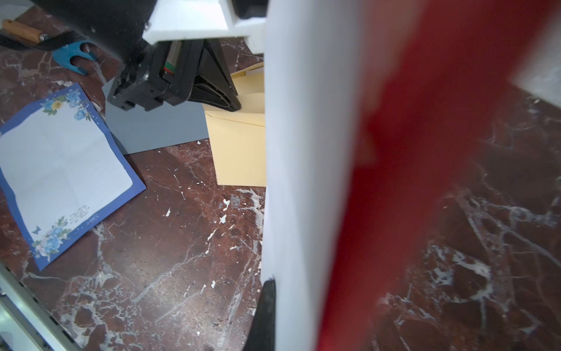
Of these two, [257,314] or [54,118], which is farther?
[54,118]

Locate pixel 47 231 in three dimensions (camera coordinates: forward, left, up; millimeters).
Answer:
(282, 328, -73)

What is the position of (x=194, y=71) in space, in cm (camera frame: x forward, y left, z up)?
(14.4, 5.9, 7.2)

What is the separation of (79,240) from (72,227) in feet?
0.066

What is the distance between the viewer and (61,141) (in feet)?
1.060

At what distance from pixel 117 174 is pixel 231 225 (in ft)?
0.637

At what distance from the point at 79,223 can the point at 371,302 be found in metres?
0.424

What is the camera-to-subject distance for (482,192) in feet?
1.014

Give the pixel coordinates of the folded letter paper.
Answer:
[303,151]

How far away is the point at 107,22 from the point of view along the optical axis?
0.118m

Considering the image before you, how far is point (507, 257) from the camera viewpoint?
11.13 inches

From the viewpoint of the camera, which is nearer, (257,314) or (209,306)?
(257,314)

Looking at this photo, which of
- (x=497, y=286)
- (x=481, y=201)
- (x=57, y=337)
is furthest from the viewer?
(x=481, y=201)

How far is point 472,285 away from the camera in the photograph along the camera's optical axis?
272mm

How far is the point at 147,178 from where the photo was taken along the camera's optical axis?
1.019ft

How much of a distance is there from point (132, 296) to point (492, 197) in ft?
1.798

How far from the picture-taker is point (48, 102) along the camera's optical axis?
34.1cm

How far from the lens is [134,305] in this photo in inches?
10.30
